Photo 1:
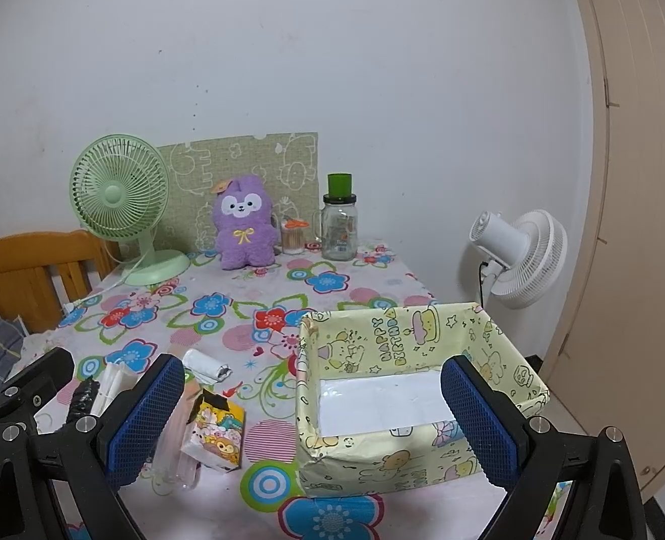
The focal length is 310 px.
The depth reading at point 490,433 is 7.2 centimeters.
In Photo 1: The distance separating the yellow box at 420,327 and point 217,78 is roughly 69.5 centimeters.
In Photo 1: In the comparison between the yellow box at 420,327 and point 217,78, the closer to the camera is the yellow box at 420,327.
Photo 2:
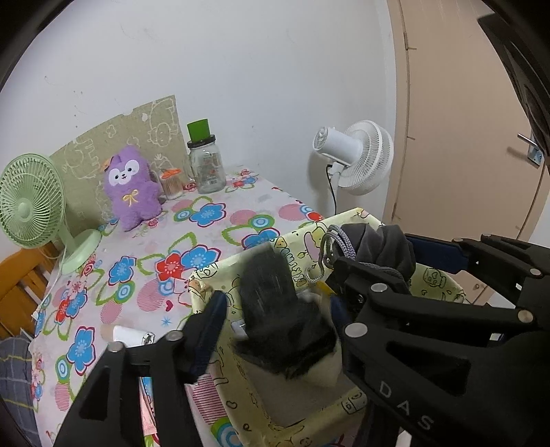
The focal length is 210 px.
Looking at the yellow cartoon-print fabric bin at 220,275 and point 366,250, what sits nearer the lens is point 366,250.
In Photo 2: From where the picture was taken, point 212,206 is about 45.9 centimeters away.
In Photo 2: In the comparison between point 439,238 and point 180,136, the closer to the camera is point 180,136.
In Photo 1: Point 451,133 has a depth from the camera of 74.9 centimeters.
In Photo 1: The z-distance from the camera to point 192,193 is 70.4 centimeters.
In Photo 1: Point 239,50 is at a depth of 58.2 centimeters.
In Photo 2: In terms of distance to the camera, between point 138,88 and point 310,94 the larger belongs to point 310,94.
